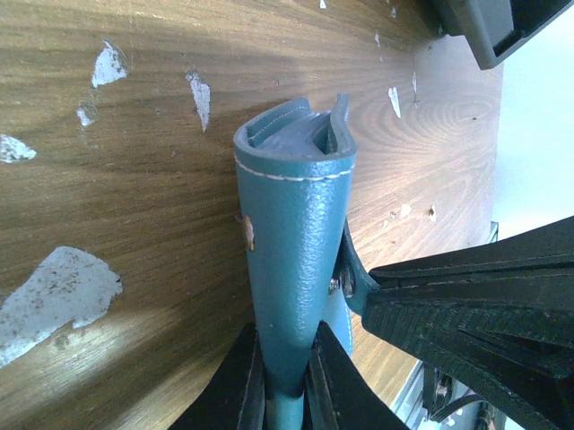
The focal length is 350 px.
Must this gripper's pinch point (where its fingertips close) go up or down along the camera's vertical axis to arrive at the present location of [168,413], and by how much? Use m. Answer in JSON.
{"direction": "down", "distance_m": 0.019}

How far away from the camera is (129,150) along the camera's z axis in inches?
3.10

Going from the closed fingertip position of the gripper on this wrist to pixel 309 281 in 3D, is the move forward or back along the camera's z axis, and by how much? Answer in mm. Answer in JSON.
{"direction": "back", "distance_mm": 33}

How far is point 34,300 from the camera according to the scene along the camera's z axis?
6.7cm

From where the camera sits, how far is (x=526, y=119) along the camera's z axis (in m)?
0.526

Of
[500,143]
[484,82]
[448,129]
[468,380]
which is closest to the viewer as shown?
[468,380]

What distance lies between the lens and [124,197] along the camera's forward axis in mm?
79

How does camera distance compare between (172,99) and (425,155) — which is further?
(425,155)

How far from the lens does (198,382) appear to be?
103 millimetres

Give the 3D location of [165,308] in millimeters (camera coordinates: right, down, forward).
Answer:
(-31, 23, 91)

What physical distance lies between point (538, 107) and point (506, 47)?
361mm

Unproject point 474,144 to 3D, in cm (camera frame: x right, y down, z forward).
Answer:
(21.0, -8.2, 38.7)

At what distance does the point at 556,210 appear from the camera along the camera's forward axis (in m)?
0.537

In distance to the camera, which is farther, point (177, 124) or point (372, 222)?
point (372, 222)

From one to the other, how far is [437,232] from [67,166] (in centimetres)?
28.8

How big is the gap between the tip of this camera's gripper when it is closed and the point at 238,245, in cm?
3.4

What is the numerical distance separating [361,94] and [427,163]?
4.51 inches

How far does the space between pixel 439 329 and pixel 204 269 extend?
0.065 meters

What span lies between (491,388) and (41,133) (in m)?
0.125

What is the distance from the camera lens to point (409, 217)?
23.6 cm

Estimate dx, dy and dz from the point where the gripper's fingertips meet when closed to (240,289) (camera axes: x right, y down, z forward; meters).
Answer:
(-0.015, -0.011, 0.017)

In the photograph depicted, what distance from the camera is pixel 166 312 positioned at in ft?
0.299

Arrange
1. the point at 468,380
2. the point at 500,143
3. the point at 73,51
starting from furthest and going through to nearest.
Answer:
the point at 500,143
the point at 468,380
the point at 73,51

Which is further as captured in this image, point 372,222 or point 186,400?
point 372,222

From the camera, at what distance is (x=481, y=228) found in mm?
486

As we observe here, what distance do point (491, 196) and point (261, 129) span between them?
1.793ft

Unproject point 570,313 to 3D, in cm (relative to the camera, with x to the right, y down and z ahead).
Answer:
(5.9, 2.0, 7.2)
